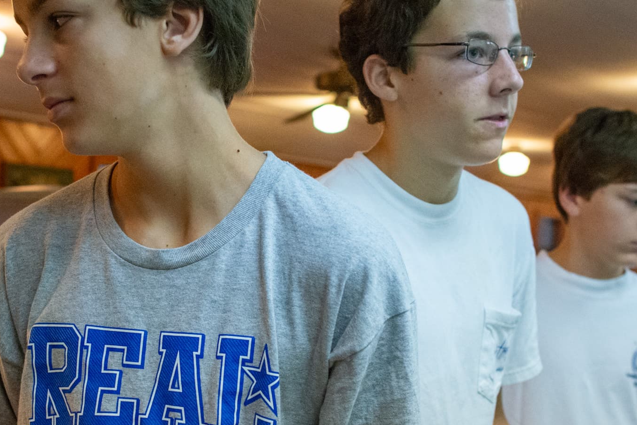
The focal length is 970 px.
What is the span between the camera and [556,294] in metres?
2.31

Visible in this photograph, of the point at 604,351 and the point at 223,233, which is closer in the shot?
the point at 223,233

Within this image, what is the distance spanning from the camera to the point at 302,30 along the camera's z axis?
7.09 m

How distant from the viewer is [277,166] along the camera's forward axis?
1151 mm

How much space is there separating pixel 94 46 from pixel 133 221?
21 cm

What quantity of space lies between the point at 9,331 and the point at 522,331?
100 centimetres

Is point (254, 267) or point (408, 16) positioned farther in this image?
point (408, 16)

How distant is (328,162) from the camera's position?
13574mm

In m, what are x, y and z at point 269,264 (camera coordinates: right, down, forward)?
(-0.05, 0.06, 1.06)

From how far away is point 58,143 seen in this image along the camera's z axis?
9.96 metres

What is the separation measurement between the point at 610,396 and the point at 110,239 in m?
1.46

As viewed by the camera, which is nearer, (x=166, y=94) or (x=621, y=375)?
(x=166, y=94)

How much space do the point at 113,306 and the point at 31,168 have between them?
30.8 ft

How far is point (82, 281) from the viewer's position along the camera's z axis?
1.11 meters

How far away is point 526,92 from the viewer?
925cm

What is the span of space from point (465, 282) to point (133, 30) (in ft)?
2.45

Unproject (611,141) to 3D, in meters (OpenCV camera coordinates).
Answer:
(0.66, -0.16, 2.33)

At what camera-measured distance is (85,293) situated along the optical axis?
1100mm

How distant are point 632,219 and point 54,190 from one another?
4.54 feet

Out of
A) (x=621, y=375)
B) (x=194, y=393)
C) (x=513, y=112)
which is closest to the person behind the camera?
(x=194, y=393)

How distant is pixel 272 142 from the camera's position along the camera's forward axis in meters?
11.4

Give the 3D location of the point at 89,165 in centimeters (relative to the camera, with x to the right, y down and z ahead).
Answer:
(-243, -50, 1012)

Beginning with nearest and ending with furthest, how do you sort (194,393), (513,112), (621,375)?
(194,393)
(513,112)
(621,375)
